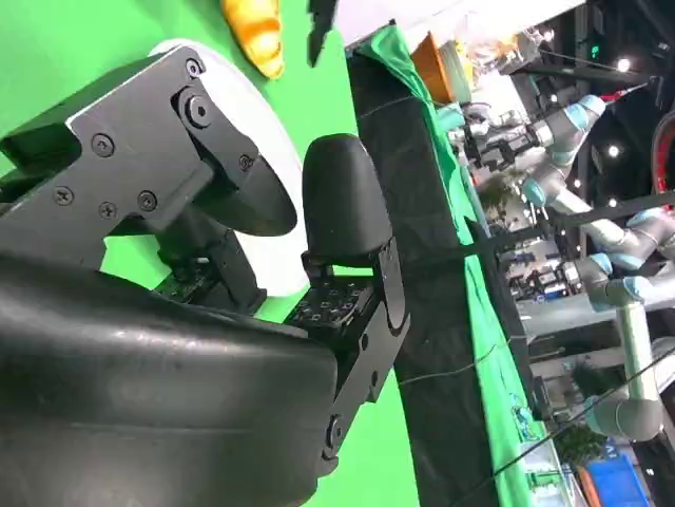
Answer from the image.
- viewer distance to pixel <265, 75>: 45.9 cm
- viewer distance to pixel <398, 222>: 98.3 cm
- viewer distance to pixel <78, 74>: 24.2 cm
